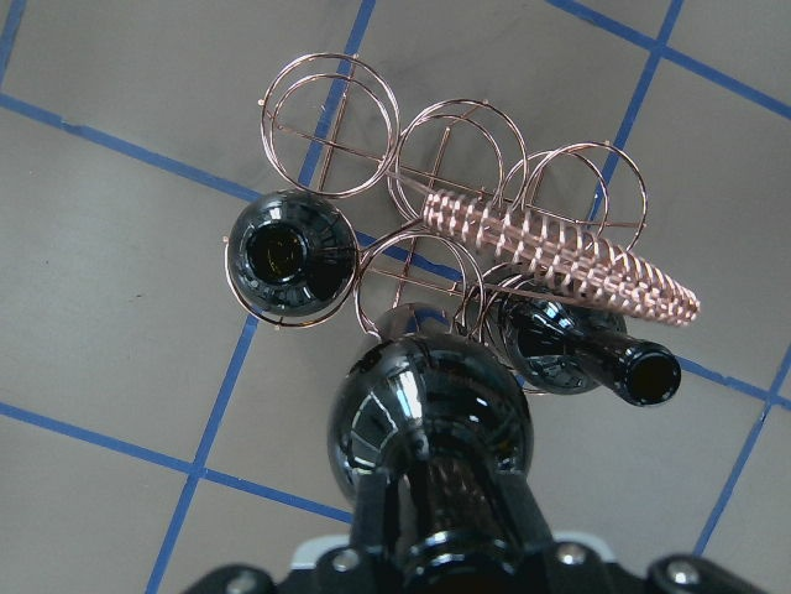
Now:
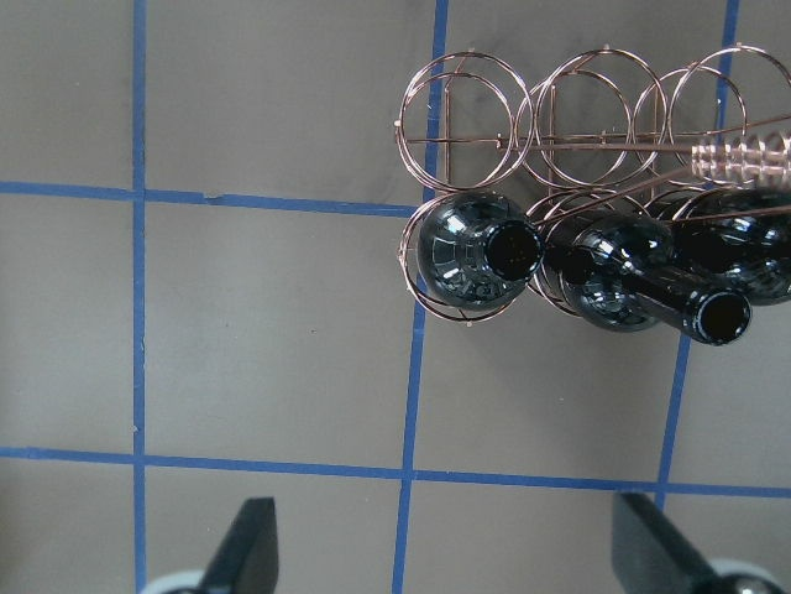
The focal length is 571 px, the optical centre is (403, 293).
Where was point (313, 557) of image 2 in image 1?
[70, 531]
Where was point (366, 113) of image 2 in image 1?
[258, 93]
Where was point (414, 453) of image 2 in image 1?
[210, 450]
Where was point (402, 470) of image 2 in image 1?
[192, 465]
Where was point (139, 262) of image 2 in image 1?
out of view
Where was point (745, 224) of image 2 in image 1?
[555, 309]
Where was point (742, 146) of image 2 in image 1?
[471, 207]
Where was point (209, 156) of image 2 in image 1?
[79, 81]
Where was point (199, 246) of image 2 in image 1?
[40, 171]
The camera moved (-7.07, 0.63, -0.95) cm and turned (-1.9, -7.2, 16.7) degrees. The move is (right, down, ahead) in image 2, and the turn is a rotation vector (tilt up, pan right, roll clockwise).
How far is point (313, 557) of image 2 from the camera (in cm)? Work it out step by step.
In image 1: (70, 531)
Lens distortion: small
With the camera's turn undone = (70, 531) rotated by (1.9, 7.2, -16.7) degrees = (235, 567)
Shift in x = 235 - 313 = -78 px
Pixels from centre = 235 - 403 = -168 px
Depth = (focal length * move right - pixels from centre * move ahead) / shift = (571 * (-7.07) - (-168) * (-0.95)) / (-78) = (-4036.97 - 159.6) / (-78) = -4196.57 / (-78) = 53.8 cm
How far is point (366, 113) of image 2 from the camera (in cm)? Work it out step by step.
In image 1: (258, 93)
Lens distortion: small
With the camera's turn undone = (258, 93) rotated by (1.9, 7.2, -16.7) degrees = (278, 117)
Shift in x = 278 - 366 = -88 px
Pixels from centre = 278 - 403 = -125 px
Depth = (focal length * move right - pixels from centre * move ahead) / shift = (571 * (-7.07) - (-125) * (-0.95)) / (-88) = (-4036.97 - 118.75) / (-88) = -4155.72 / (-88) = 47.2 cm
